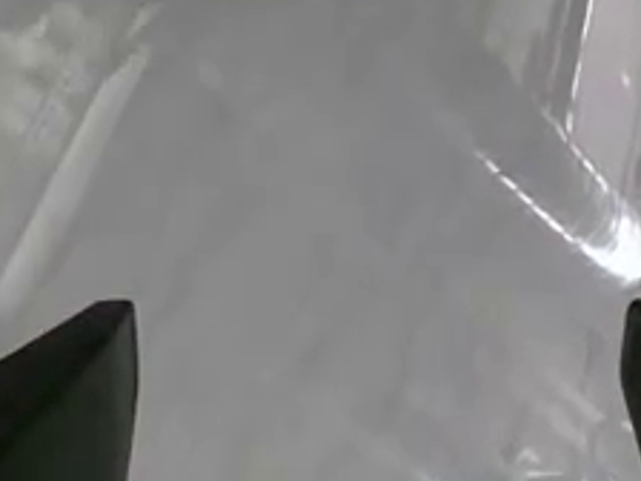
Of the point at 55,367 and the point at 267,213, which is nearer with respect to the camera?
the point at 55,367

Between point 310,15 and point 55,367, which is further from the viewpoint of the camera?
point 310,15

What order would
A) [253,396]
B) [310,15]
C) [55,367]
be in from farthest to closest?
[310,15]
[253,396]
[55,367]

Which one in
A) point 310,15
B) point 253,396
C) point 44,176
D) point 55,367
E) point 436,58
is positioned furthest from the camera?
point 436,58

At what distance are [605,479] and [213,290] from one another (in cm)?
15.4

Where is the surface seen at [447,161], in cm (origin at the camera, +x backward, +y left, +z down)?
(-24.2, -3.3, -2.1)

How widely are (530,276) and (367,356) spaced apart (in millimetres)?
74

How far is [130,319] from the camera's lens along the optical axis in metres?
0.106

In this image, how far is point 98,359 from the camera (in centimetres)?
8.8

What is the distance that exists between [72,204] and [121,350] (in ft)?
0.224

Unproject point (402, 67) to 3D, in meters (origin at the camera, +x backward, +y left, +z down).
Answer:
(-0.234, -0.020, -0.044)

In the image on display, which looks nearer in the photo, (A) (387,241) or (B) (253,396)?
(B) (253,396)

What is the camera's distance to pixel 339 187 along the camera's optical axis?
0.210 m

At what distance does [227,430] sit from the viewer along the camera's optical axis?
0.179 meters

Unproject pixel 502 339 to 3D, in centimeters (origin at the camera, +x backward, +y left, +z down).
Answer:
(-24.9, -4.8, 2.6)

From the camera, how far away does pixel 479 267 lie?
0.808 feet

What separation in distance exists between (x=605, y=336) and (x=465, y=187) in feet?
0.257

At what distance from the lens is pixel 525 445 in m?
0.250

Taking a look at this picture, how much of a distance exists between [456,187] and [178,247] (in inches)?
3.68

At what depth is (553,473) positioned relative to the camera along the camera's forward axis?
0.258 meters

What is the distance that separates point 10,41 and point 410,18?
0.381 feet

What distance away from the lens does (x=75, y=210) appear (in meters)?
0.160

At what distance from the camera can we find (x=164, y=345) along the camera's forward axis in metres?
0.171
